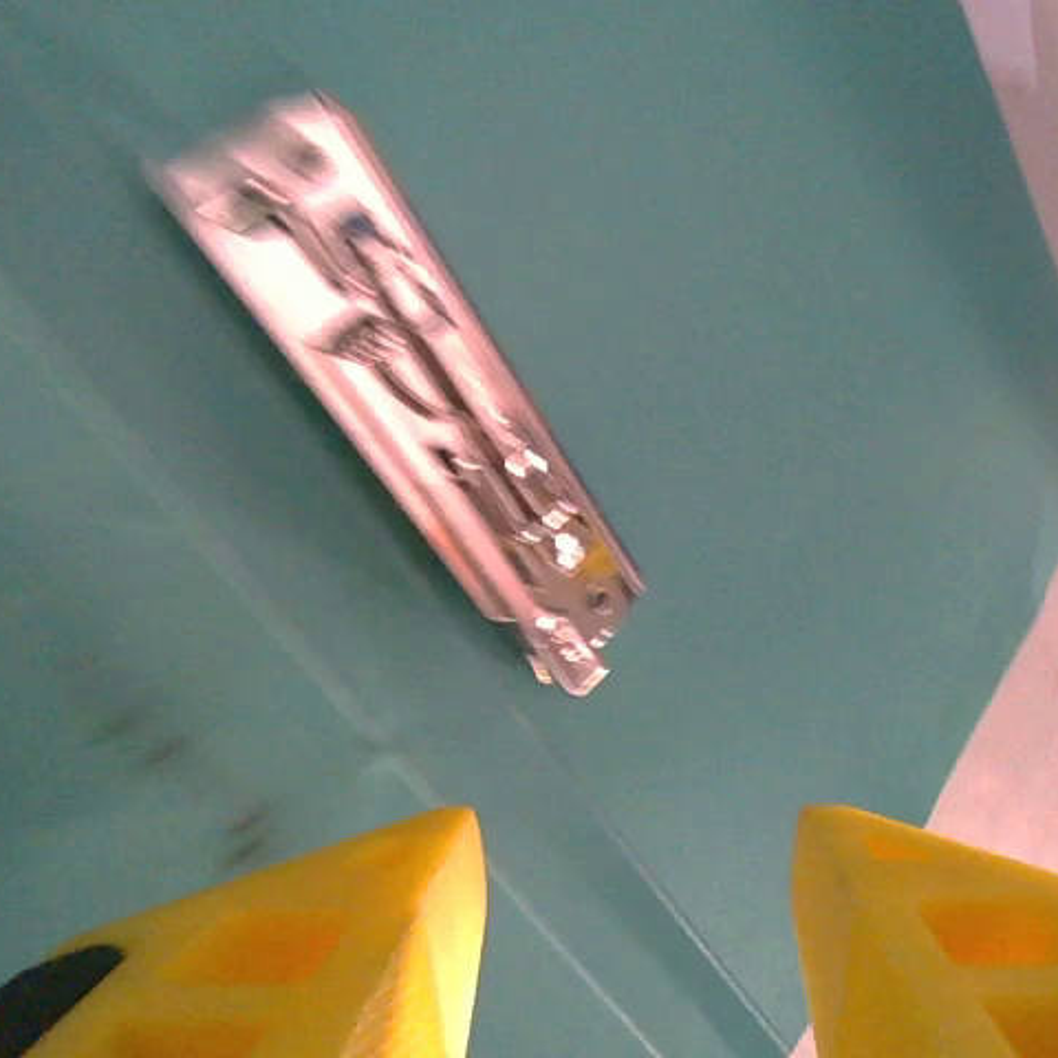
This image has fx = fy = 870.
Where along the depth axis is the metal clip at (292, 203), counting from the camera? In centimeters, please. I'd estimate 12.5 cm.
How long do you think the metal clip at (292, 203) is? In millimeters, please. 99 mm end to end.
